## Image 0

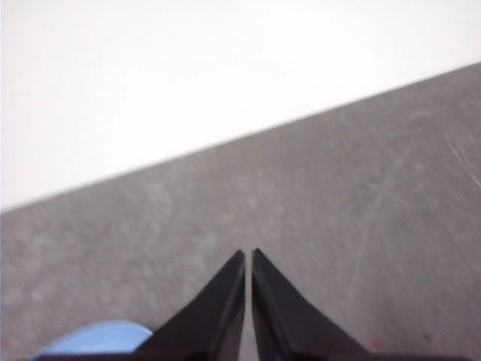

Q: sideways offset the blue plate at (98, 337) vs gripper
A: Left 14.6 centimeters
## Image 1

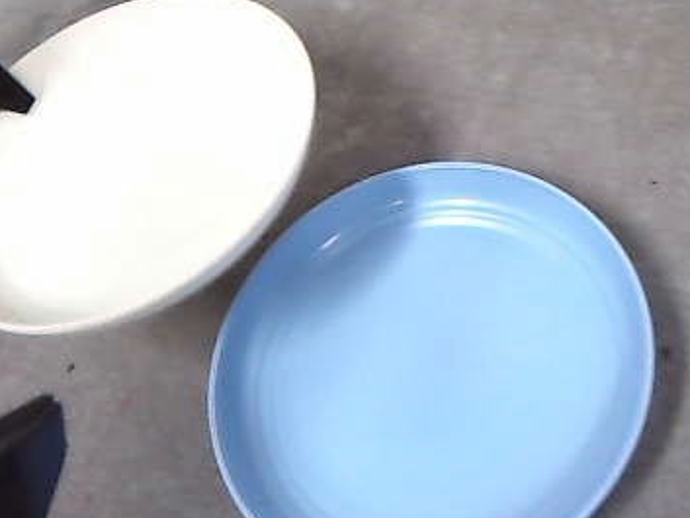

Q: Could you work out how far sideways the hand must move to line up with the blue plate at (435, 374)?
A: Right 2.1 centimeters
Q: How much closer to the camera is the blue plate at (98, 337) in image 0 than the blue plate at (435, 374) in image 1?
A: 6.0 centimeters
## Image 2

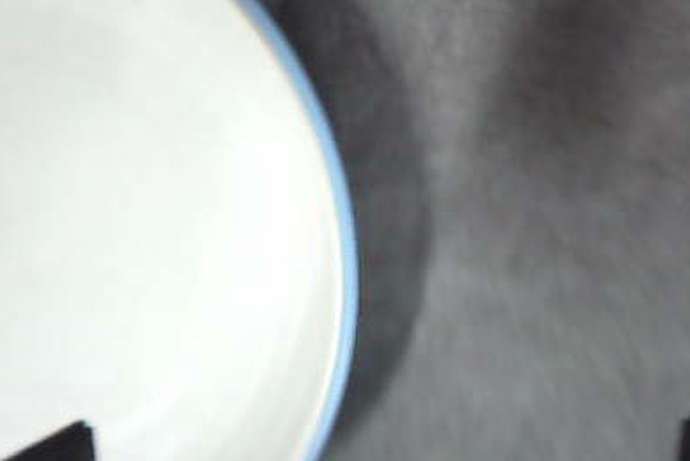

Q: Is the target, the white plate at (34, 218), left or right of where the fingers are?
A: Left
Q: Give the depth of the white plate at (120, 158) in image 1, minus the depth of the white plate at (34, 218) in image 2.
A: 22.3 centimeters
